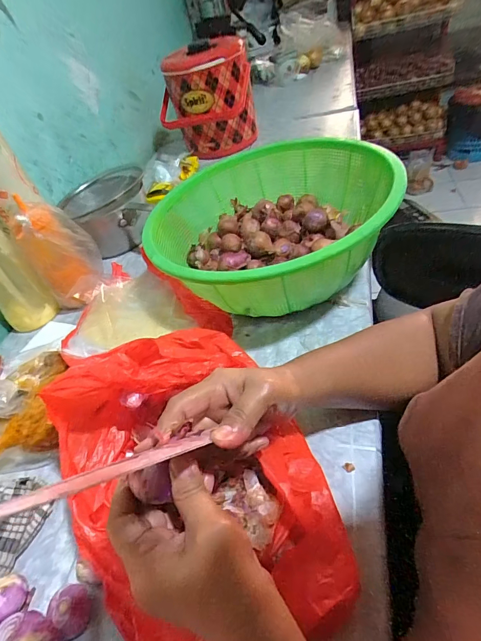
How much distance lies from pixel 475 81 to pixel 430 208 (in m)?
0.886

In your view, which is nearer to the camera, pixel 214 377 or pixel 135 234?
pixel 214 377

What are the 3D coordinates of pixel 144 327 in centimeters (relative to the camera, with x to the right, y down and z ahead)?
(-13.9, 1.1, 52.5)

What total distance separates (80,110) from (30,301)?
20.40 inches

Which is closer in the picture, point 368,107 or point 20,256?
point 20,256

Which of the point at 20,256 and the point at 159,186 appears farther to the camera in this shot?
the point at 159,186

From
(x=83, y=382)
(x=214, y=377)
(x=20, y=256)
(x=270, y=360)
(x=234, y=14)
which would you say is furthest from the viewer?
(x=234, y=14)

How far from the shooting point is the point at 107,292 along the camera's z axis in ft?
1.971

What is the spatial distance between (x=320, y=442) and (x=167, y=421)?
0.190m

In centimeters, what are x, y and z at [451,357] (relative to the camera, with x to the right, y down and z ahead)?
(20.2, 3.5, 34.8)

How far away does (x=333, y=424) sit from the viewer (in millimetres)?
389

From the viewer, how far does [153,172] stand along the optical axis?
879mm

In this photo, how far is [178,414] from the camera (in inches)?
10.50

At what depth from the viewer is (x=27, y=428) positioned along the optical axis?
40.6cm

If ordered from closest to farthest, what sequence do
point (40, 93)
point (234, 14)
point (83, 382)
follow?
point (83, 382), point (40, 93), point (234, 14)

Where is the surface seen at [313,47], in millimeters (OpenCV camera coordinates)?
(273, -1014, 1348)

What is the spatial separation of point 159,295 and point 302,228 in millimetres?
257

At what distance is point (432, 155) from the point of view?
2077mm

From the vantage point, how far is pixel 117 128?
100.1 cm

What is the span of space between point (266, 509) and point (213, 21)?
1799mm

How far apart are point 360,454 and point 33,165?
2.581ft

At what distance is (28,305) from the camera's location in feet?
2.069

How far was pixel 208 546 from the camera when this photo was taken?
203 mm
